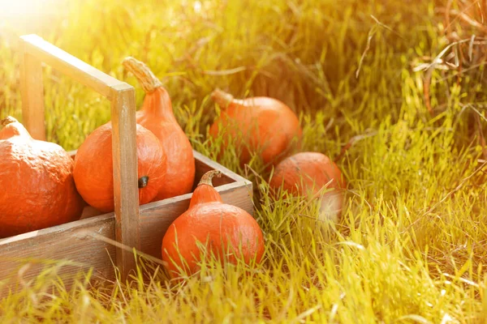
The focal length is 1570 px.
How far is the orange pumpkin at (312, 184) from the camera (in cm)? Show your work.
Edges: (275, 166), (342, 207)
Real size: about 12.8 cm
Size in pixels = sqrt((342 - 275)^2 + (207 - 166)^2) = 79 px
Distance = focal length * real size / size in pixels = 1570 * 12.8 / 79 = 254.4 cm
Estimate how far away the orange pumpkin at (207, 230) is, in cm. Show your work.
Edges: (218, 170), (173, 277)
Real size: about 17.1 cm
Size in pixels = sqrt((218 - 173)^2 + (277 - 170)^2) = 116 px
Distance = focal length * real size / size in pixels = 1570 * 17.1 / 116 = 231.4 cm
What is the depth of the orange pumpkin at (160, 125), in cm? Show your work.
Edges: (137, 59), (170, 198)
Real size: about 22.7 cm
Size in pixels = sqrt((170 - 137)^2 + (198 - 59)^2) = 143 px
Distance = focal length * real size / size in pixels = 1570 * 22.7 / 143 = 249.2 cm
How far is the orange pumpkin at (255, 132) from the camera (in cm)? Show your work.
Edges: (209, 130), (301, 130)
Real size: about 16.0 cm
Size in pixels = 301 - 209 = 92 px
Distance = focal length * real size / size in pixels = 1570 * 16.0 / 92 = 273.0 cm
